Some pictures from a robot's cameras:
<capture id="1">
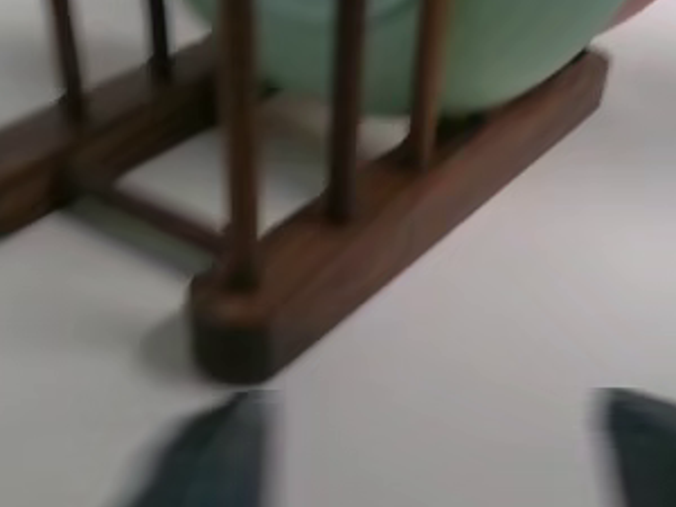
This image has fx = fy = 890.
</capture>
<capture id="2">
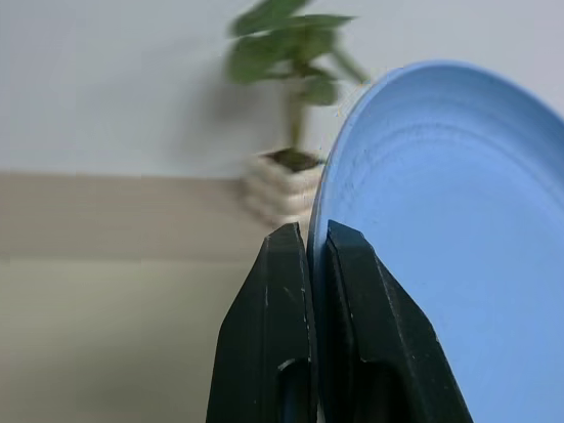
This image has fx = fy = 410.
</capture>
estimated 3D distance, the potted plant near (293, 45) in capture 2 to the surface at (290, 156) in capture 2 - 5.2 inches
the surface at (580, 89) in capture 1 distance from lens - 12.5 inches
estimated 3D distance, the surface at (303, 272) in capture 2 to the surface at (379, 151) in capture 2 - 3.3 inches
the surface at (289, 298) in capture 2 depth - 2.7 inches
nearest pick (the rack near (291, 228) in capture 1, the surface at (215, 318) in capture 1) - The surface at (215, 318) in capture 1
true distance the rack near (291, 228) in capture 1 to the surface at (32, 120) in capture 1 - 3.8 inches
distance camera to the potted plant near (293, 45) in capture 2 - 17.3 inches
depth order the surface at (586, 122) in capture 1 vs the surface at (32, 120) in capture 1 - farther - The surface at (586, 122) in capture 1
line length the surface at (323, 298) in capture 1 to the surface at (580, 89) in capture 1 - 6.0 inches
